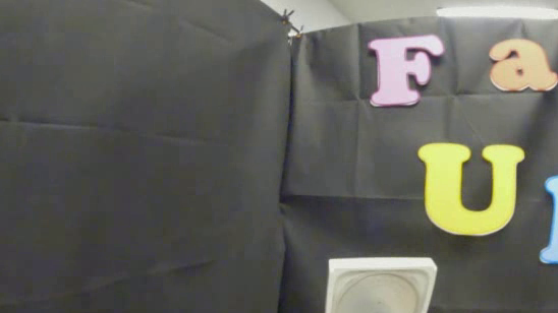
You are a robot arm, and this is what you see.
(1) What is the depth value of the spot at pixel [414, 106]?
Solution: 111.9 cm
